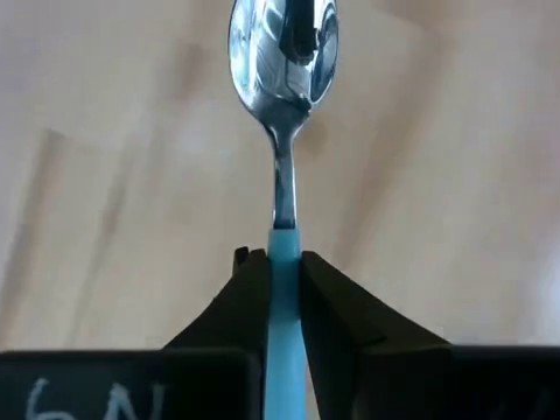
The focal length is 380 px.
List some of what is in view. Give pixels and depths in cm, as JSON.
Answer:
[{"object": "blue-handled spoon", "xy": [282, 70], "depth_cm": 9.5}]

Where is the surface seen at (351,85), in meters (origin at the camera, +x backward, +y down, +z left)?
(-0.191, -0.062, -0.035)

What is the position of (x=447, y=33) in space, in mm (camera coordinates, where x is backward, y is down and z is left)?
(-190, -87, -82)

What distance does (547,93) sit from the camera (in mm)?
199

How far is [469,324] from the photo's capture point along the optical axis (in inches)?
8.61

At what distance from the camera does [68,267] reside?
197mm

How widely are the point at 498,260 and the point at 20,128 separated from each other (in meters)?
0.261

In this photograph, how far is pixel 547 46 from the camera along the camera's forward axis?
0.639ft

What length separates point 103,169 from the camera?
18.9 cm

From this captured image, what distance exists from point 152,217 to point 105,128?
0.166ft

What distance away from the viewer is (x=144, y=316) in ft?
0.671

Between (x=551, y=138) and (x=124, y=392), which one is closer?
(x=124, y=392)

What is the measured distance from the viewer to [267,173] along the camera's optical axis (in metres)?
0.196

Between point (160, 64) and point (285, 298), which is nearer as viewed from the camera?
point (285, 298)

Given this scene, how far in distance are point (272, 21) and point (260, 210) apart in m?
0.116

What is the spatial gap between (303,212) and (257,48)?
0.379ft

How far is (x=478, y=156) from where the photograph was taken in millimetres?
202

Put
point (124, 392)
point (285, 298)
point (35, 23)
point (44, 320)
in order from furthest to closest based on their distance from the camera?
point (44, 320), point (35, 23), point (285, 298), point (124, 392)
